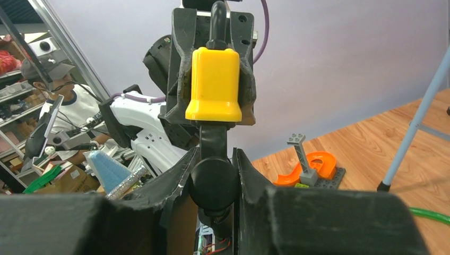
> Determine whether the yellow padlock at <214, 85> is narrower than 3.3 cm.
yes
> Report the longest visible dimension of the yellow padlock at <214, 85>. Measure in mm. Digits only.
33
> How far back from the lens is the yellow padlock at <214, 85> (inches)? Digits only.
4.2
